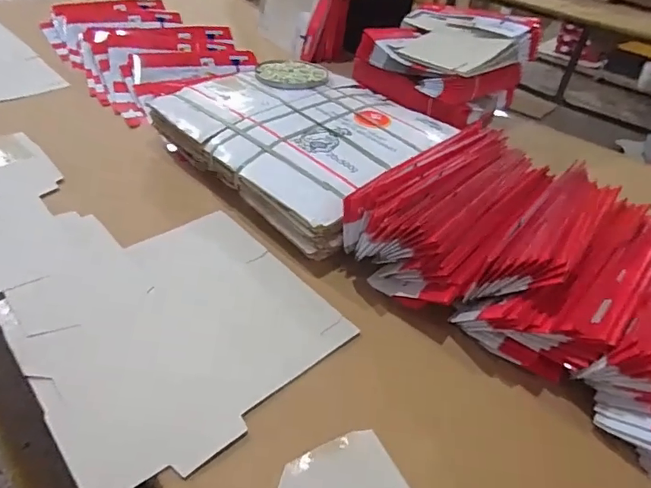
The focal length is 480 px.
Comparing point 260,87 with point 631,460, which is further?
point 260,87

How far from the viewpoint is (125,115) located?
3.638 ft

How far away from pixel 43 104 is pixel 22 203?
0.432 metres

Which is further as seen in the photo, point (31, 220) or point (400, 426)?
point (31, 220)

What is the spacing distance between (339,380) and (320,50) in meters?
1.206

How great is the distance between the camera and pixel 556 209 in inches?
28.87

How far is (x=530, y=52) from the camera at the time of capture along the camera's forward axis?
1.173 metres

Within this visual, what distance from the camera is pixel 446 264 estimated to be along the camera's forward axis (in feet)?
2.186

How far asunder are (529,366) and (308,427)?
309 mm

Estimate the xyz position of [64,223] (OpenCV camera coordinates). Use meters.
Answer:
(-0.436, -0.036, 0.793)

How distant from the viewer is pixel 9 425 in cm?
120.6

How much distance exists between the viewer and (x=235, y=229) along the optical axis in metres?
0.828

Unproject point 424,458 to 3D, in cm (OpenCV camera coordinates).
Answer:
(11.0, 23.8, 56.3)

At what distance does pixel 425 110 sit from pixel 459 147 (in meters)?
0.307

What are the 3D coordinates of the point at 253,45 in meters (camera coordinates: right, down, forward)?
(-0.311, -0.859, 2.016)

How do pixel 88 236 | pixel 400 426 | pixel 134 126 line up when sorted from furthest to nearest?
pixel 134 126 → pixel 88 236 → pixel 400 426

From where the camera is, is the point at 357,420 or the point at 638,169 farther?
the point at 638,169

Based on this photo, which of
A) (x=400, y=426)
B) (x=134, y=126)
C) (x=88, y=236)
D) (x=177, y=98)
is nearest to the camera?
(x=400, y=426)

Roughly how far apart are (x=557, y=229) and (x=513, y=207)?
0.076m

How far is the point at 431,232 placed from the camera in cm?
66.0

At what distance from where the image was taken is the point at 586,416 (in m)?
0.627

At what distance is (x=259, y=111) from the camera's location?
0.956m

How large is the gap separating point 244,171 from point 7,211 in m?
0.403
